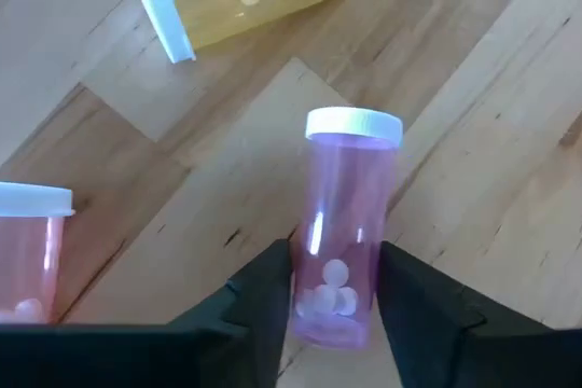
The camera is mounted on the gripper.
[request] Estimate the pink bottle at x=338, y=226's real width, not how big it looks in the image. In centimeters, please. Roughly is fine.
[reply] Close to 2 cm.
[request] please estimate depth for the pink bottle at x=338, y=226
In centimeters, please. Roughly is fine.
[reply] Around 9 cm.
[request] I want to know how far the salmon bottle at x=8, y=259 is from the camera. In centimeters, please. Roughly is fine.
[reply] I'd estimate 9 cm.
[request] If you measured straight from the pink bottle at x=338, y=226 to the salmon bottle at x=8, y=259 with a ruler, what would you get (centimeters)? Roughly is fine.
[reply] Somewhere around 8 cm.
